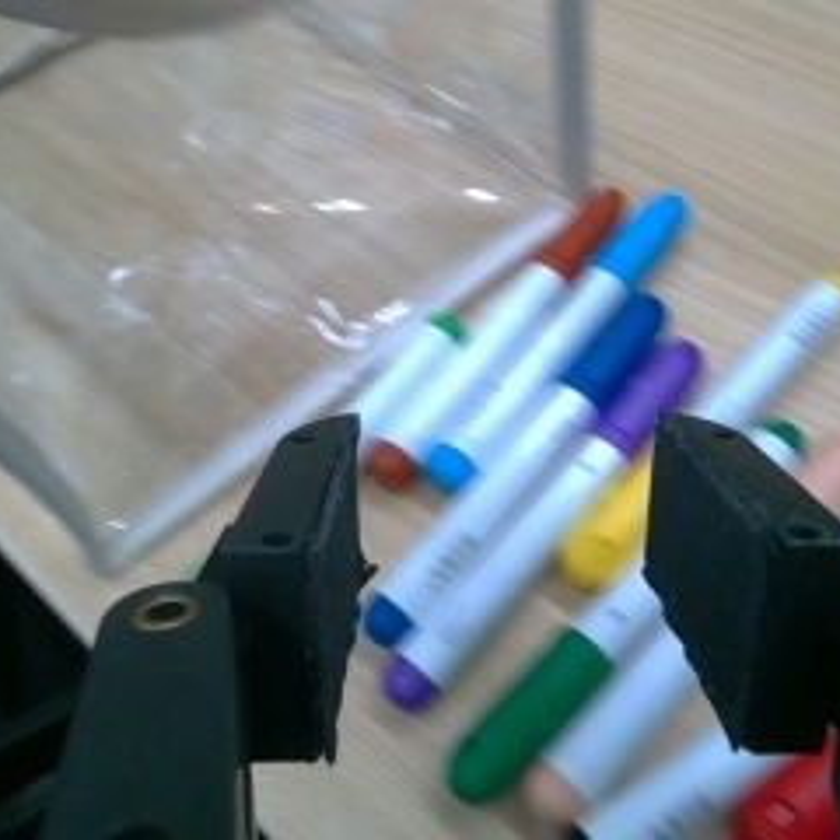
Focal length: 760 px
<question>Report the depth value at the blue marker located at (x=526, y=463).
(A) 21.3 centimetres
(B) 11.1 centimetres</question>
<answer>A</answer>
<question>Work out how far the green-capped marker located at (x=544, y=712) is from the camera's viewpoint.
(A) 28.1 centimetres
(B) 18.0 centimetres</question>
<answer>B</answer>
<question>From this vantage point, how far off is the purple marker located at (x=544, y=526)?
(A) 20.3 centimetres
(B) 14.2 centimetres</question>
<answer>A</answer>
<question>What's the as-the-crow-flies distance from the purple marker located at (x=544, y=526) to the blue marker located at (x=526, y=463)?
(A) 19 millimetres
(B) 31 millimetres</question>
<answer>A</answer>
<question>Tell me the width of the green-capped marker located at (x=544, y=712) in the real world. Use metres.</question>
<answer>0.014 metres.</answer>
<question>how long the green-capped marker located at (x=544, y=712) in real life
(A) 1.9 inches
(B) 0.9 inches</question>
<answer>A</answer>
